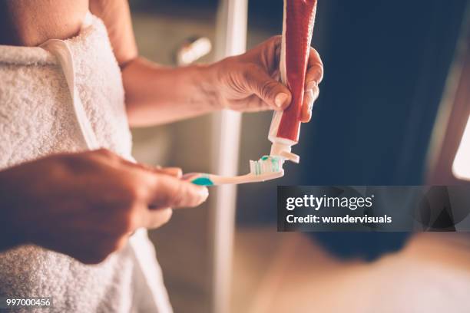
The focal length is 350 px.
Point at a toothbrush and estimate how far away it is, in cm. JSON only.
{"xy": [253, 176], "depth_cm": 30.4}
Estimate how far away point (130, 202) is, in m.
0.224
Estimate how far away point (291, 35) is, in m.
0.294
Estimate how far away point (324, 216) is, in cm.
41.7
